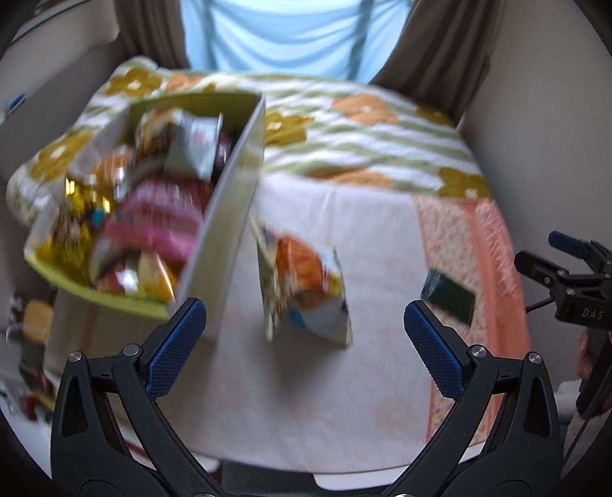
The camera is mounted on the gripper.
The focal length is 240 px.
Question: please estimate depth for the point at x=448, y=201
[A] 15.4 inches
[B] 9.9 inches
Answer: A

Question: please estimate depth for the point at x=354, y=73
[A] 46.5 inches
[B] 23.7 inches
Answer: A

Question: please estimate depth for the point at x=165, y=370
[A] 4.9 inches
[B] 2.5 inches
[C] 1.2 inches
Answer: B

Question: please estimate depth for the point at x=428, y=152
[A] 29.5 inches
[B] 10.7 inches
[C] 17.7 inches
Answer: A

